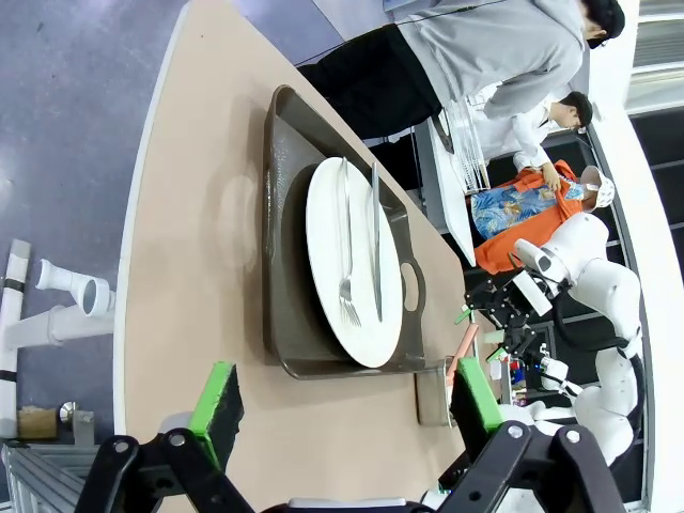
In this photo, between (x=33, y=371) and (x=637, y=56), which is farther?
(x=637, y=56)

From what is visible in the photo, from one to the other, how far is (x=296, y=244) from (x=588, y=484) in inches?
13.02

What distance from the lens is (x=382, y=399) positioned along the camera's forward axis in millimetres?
500

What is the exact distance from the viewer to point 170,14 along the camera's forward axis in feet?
4.555

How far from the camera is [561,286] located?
0.617m

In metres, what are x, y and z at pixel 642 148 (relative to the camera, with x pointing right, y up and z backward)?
(3.785, 1.437, -3.669)

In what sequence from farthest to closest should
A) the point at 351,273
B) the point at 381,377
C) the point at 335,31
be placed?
the point at 335,31 → the point at 381,377 → the point at 351,273

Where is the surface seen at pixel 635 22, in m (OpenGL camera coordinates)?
(2.776, 2.262, -2.359)

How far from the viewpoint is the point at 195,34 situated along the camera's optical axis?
0.966 ft

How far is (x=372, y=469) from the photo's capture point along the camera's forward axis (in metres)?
0.435

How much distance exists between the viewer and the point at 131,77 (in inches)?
46.99

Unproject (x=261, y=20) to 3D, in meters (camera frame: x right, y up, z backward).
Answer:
(-0.450, 1.358, -1.858)

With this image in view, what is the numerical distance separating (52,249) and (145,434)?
0.992 m

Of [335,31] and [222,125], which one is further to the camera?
[335,31]

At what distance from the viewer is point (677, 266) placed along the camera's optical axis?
3.353 metres

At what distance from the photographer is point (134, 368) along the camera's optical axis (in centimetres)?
20.1

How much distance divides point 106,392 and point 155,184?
0.981 meters

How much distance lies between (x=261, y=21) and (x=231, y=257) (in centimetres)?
208.9

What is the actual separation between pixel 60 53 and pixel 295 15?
5.790 ft

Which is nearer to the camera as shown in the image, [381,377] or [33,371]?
[381,377]

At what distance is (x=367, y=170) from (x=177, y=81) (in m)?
0.314

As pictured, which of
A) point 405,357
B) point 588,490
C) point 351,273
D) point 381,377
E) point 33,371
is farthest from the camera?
point 33,371

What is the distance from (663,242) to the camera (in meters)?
3.481
